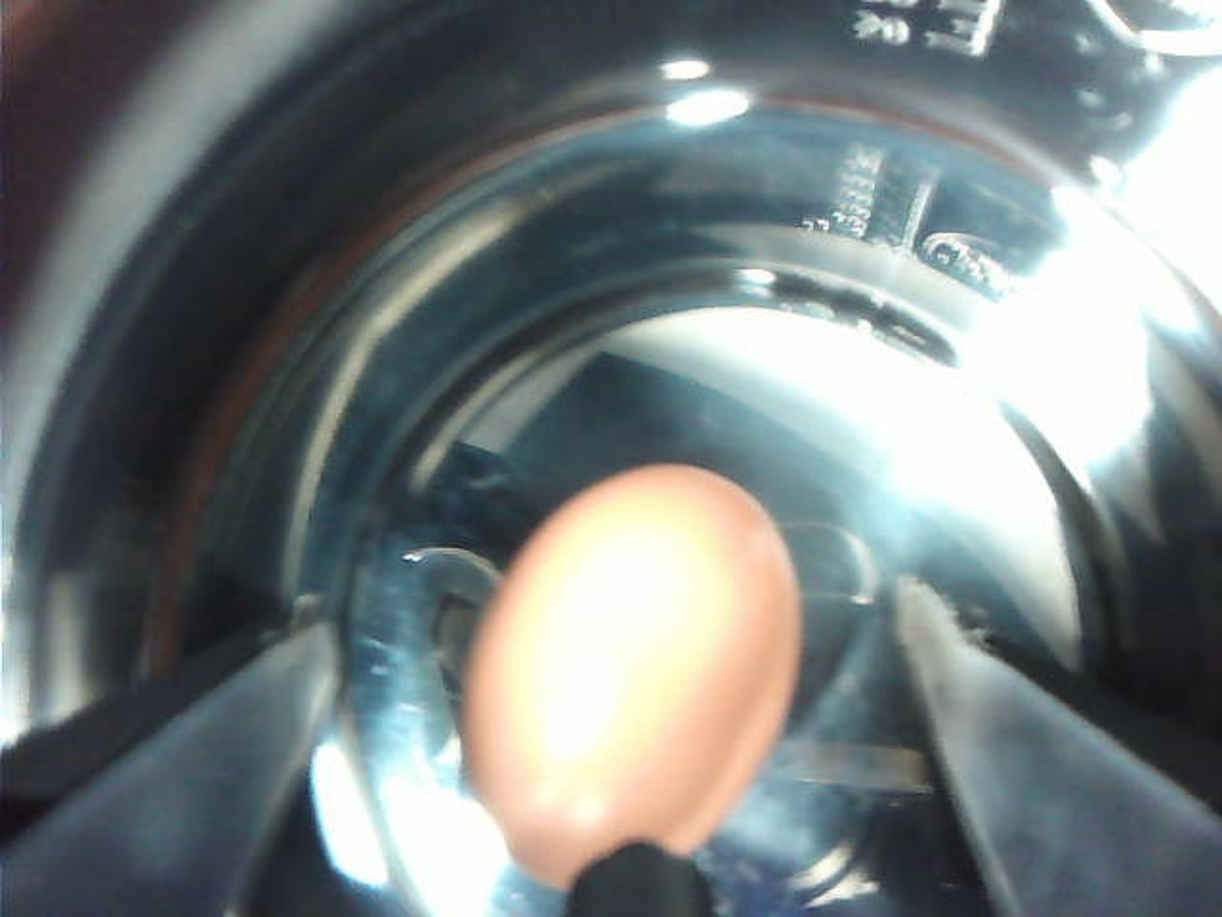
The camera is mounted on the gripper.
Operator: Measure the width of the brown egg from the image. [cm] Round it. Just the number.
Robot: 4
